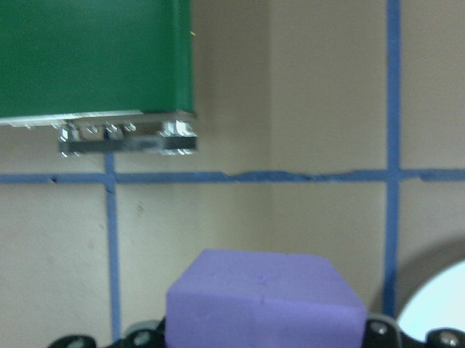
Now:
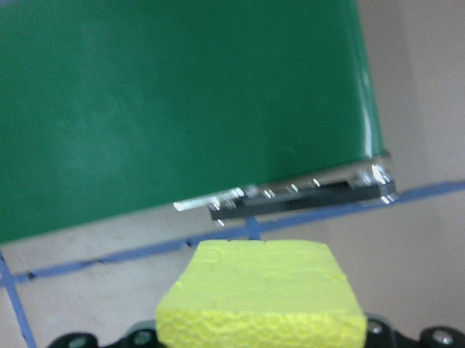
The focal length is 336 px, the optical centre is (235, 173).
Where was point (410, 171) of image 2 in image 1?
[251, 157]
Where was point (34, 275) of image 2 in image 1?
out of view
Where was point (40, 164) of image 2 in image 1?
out of view
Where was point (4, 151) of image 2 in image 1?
out of view
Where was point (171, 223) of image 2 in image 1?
[42, 161]
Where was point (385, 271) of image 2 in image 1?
[216, 248]
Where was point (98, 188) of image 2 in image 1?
out of view
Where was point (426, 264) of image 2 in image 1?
[254, 249]
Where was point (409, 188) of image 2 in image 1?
[248, 172]
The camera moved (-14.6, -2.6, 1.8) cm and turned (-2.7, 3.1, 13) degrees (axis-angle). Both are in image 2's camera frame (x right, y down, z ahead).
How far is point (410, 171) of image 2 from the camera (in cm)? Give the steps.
Same point in image 1: (251, 157)
Lens distortion: small
Without the rotation = (251, 157) rotated by (2.7, -3.1, -13) degrees = (227, 140)
Disparity in x = 227 - 410 = -183 px
Pixels from centre = 227 - 235 = -8 px
Depth = (focal length * move right - pixels from centre * move ahead) / disparity = (336 * (-14.6) - (-8) * 1.8) / (-183) = (-4905.6 - (-14.4)) / (-183) = -4891.2 / (-183) = 26.7 cm
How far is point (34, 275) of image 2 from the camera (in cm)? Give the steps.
Same point in image 1: out of view, so can't triangulate
Estimated depth ~ 31.8 cm
